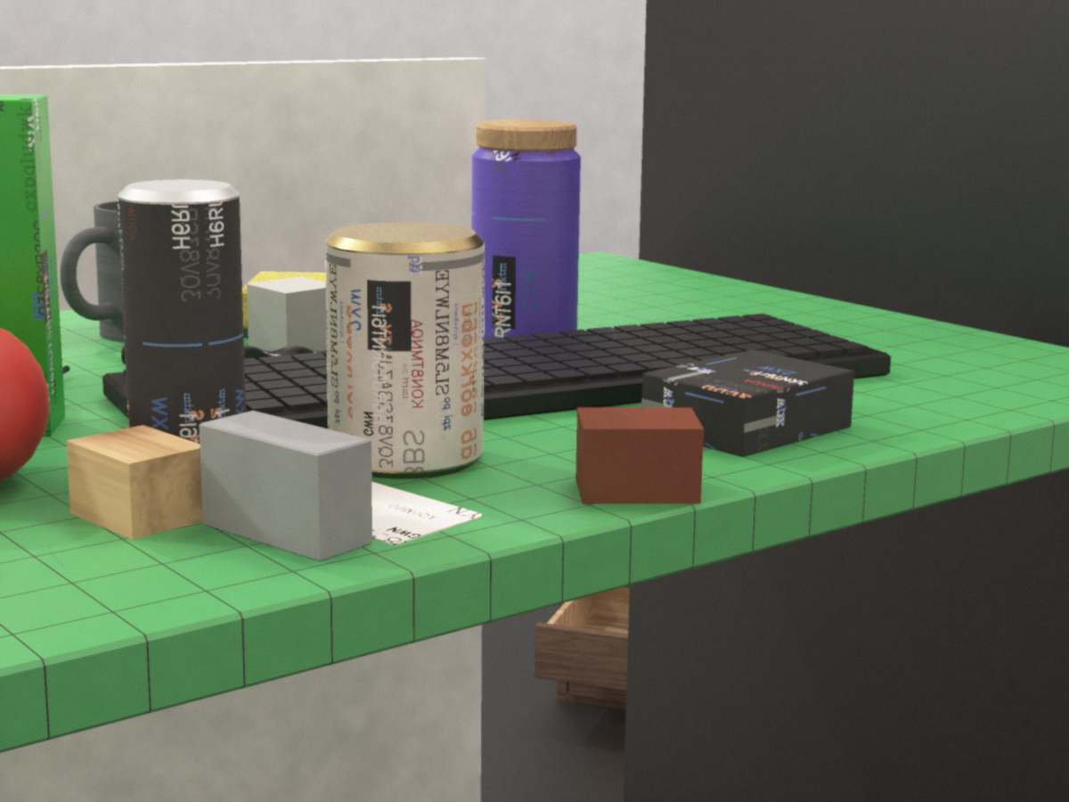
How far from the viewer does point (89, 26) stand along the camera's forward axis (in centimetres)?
401.2

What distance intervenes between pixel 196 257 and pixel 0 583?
6.71 inches

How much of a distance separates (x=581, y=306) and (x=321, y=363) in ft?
1.016

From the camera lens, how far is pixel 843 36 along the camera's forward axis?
1269 millimetres

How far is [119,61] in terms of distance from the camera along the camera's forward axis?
4.008 m

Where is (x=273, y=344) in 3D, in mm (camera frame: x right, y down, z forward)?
(-160, -35, 1030)

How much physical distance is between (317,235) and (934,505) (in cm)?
58.4

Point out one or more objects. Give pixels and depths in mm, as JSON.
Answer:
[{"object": "box", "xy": [287, 484], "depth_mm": 671}, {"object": "jar", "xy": [527, 224], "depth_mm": 1029}]

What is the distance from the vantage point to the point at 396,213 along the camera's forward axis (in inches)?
60.38

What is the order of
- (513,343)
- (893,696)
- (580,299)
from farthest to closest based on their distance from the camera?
(893,696) > (580,299) > (513,343)

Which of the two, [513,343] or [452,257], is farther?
[513,343]

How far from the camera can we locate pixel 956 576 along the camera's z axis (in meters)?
1.254

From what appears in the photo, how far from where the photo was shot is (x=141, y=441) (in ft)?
2.352

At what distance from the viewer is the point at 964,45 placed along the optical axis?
118.2 cm

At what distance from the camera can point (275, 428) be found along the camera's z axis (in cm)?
69.4

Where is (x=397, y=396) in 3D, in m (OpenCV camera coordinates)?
(-0.062, -0.002, 0.767)

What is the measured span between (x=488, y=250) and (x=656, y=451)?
331 mm
